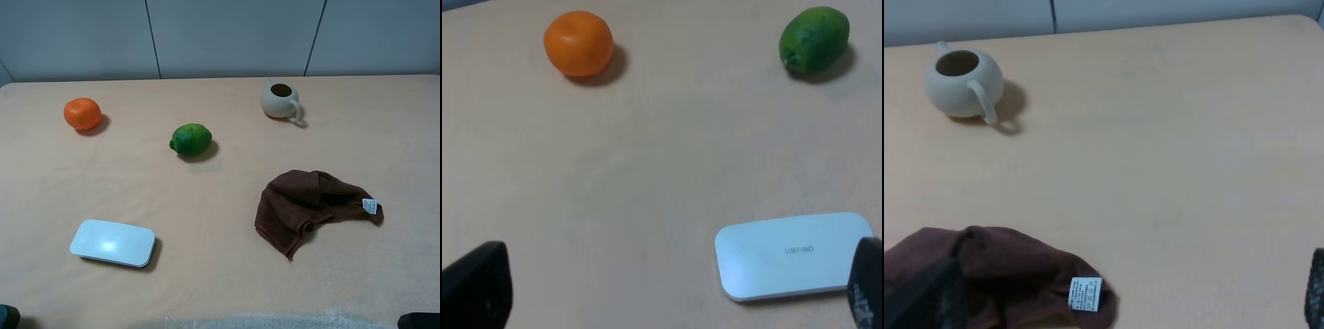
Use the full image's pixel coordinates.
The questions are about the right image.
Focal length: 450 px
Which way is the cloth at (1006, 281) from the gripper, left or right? left
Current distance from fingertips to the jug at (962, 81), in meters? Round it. 0.43 m
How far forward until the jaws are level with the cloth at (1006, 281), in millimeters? 210 mm
